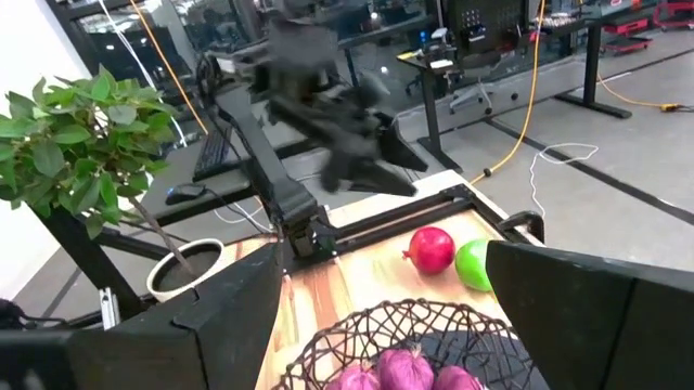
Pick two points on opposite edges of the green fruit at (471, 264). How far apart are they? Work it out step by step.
Real span ≈ 7.2 cm
Endpoints: (470, 242), (474, 288)
Span in pixels = sqrt((474 - 470)^2 + (288 - 242)^2) = 46 px
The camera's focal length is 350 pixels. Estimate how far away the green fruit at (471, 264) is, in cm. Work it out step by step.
Distance from the camera = focal length * real span / span in pixels = 350 * 7.2 / 46 = 54.8 cm
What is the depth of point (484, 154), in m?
2.85
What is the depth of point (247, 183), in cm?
106.0
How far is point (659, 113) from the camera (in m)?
2.73
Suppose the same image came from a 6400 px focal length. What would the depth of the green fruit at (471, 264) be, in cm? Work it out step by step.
Distance from the camera = focal length * real span / span in pixels = 6400 * 7.2 / 46 = 1001.7 cm
